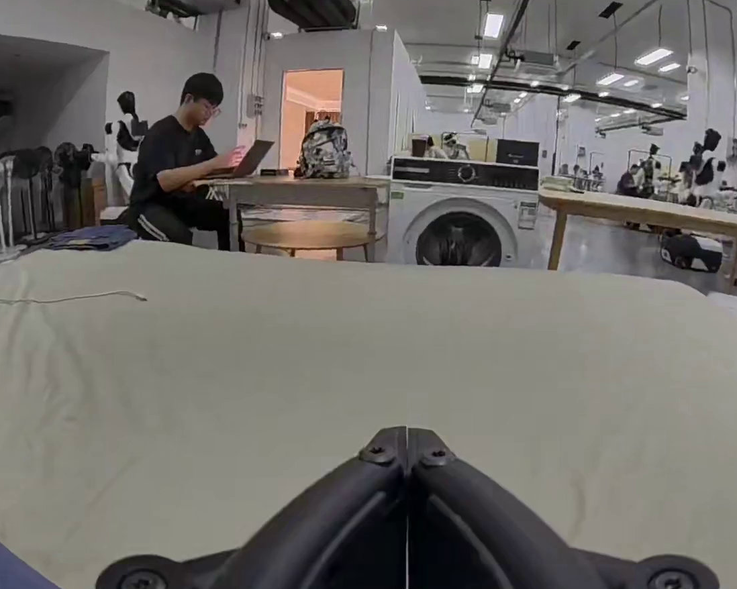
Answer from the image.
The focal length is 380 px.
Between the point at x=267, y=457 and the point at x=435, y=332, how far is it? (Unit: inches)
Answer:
Approximately 14 inches.
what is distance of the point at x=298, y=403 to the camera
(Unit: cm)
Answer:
Approximately 44 centimeters.
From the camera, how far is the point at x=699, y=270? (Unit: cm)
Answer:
Approximately 307 centimeters.
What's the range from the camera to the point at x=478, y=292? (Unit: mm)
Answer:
Approximately 810 millimeters.
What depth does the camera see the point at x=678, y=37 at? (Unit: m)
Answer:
Approximately 4.45 meters.
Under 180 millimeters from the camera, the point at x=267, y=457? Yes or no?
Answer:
No.
